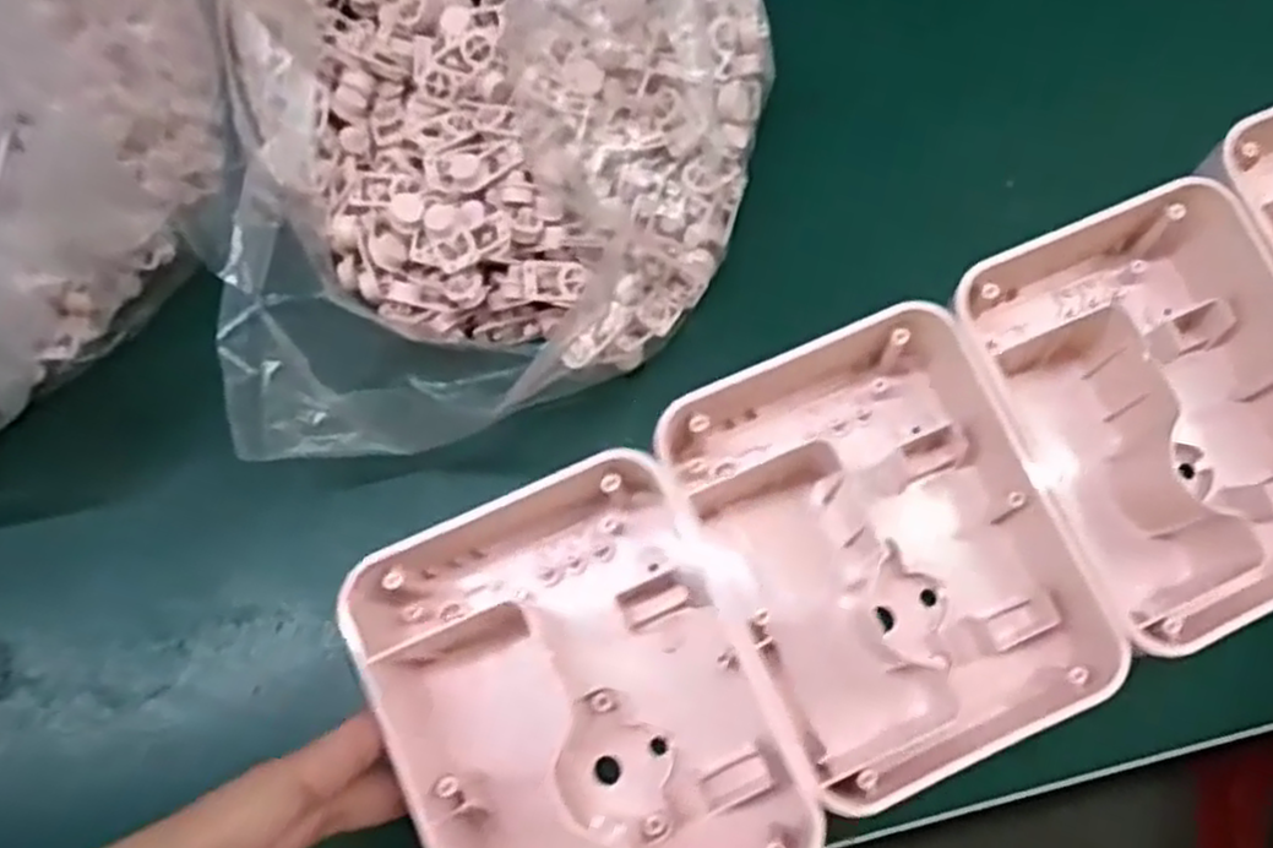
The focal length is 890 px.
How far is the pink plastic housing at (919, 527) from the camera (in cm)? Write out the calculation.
Edges: (790, 353), (991, 756)
Actual span ≈ 13.8 cm
Apparent span = √((991 - 790)² + (756 - 353)²) = 450 px
Distance = focal length · actual span / apparent span = 890 · 13.8 / 450 = 27.3 cm
